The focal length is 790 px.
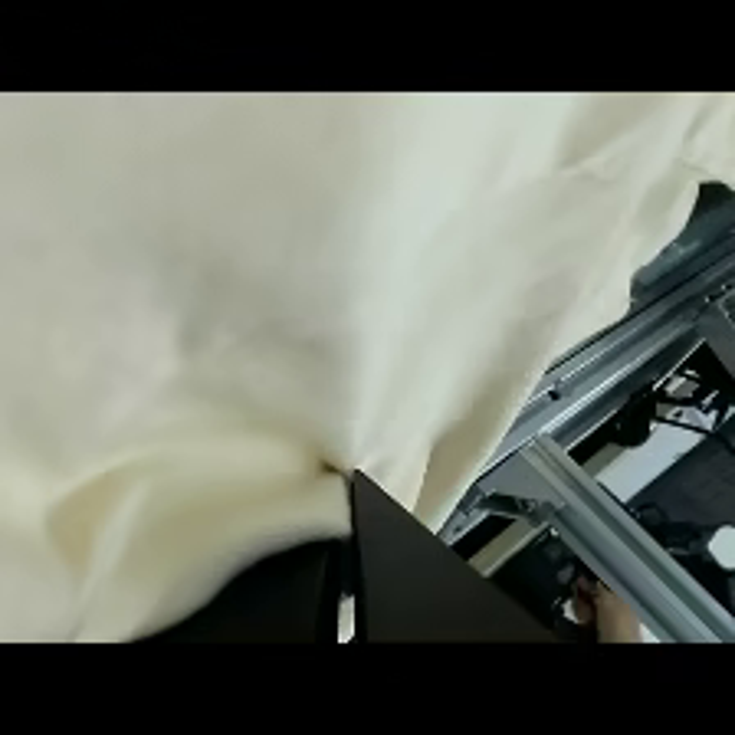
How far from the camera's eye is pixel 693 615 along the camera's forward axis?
0.990 feet

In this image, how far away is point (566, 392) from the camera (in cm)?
36.5

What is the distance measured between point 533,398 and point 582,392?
0.034m

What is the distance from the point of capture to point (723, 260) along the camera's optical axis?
46.3cm

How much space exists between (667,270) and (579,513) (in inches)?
6.82

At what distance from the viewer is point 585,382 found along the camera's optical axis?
37.4 centimetres

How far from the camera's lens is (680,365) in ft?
2.005

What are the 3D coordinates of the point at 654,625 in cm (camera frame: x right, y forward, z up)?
(12.2, 30.7, -9.6)

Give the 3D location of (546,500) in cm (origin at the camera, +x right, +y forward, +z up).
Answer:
(8.4, 32.3, -5.0)

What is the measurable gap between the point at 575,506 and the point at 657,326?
147 millimetres

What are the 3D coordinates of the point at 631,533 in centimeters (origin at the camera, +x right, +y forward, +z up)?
(11.6, 31.6, -6.2)

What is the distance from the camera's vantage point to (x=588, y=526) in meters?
0.317

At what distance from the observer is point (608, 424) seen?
2.037ft

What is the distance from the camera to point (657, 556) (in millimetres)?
313

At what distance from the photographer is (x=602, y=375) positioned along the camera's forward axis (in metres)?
0.382

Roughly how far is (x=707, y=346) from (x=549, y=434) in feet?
1.070
